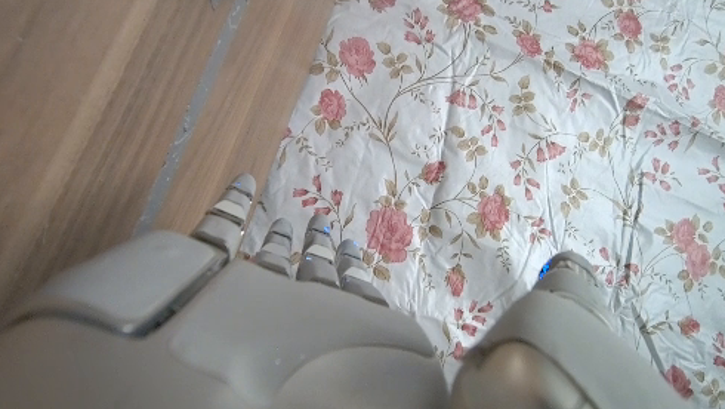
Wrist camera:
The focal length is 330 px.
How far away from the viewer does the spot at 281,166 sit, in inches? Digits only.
20.1
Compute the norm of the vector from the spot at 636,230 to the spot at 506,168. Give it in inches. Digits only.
10.1
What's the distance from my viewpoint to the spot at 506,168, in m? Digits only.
0.566
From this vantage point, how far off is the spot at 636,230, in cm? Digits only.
58.5
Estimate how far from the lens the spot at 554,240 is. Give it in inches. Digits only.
22.0
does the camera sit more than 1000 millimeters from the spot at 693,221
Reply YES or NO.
NO
